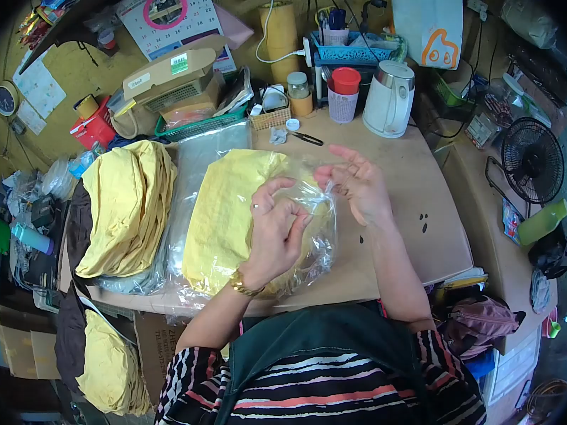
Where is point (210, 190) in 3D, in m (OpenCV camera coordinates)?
(-0.185, -0.057, 0.534)

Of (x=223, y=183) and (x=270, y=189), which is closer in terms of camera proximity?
(x=270, y=189)

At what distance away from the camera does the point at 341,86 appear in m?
0.513

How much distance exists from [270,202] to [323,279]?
235mm

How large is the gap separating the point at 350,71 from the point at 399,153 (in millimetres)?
273

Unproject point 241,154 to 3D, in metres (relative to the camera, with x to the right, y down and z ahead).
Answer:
(-0.112, -0.156, 0.563)

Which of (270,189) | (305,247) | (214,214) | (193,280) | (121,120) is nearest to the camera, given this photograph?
(270,189)

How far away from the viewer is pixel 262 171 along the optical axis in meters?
0.518

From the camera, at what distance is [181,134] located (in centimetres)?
65.1

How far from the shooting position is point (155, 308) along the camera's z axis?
1.506 feet

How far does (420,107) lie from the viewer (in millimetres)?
730

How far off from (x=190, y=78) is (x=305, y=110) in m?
0.369

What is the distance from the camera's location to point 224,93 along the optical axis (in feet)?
2.225

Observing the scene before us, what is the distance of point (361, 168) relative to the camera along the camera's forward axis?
0.304 metres

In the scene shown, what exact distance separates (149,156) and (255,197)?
16.00 inches

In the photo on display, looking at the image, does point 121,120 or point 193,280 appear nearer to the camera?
point 193,280

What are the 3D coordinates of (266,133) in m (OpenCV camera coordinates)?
(-0.051, -0.245, 0.649)

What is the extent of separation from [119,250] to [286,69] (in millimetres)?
711

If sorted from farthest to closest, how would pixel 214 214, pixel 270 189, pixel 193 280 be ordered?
pixel 214 214, pixel 193 280, pixel 270 189

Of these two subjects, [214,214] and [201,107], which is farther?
[201,107]

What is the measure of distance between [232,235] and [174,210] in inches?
7.73

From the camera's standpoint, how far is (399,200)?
498mm

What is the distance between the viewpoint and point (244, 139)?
61.7 cm
